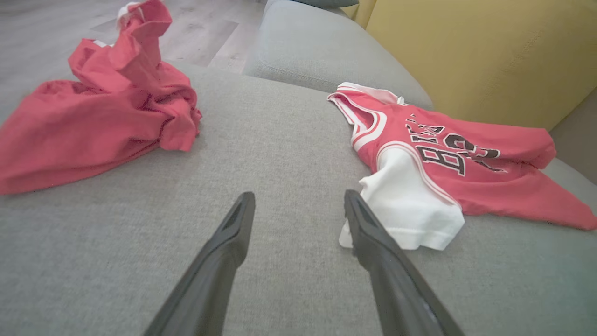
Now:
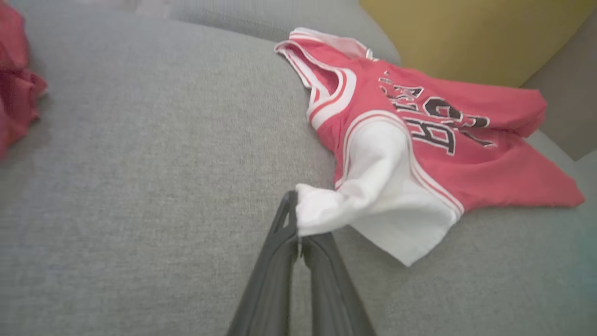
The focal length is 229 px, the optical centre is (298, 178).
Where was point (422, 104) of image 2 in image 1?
[442, 139]
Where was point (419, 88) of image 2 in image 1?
[441, 127]
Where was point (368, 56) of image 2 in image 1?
[399, 102]
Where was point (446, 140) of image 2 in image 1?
[457, 164]
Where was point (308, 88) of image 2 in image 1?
[352, 125]
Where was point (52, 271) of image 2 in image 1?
[216, 207]
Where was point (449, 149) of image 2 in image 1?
[460, 171]
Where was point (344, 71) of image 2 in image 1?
[378, 113]
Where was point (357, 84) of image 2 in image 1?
[386, 122]
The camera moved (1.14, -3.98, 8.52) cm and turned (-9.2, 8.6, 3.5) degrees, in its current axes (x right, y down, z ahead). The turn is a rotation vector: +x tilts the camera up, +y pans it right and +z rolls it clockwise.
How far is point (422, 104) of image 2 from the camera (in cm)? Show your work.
Same point in image 1: (442, 139)
Lens distortion: small
Without the rotation = (442, 139) rotated by (9.2, -8.6, -3.5) degrees = (399, 97)
Parallax in x = 399 − 422 = -23 px
Pixels from centre = 399 − 298 = 101 px
Depth = (focal length × move right − pixels from centre × move ahead) ÷ parallax = (229 × 1.14 − 101 × 8.52) ÷ (-23) = (261.06 − 860.52) ÷ (-23) = -599.46 ÷ (-23) = 26.1 cm
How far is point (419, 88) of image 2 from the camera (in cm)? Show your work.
Same point in image 1: (441, 127)
Lens distortion: small
Without the rotation = (441, 127) rotated by (9.2, -8.6, -3.5) degrees = (399, 85)
Parallax in x = 399 − 419 = -20 px
Pixels from centre = 399 − 298 = 101 px
Depth = (focal length × move right − pixels from centre × move ahead) ÷ parallax = (229 × 1.14 − 101 × 8.52) ÷ (-20) = (261.06 − 860.52) ÷ (-20) = -599.46 ÷ (-20) = 30.0 cm
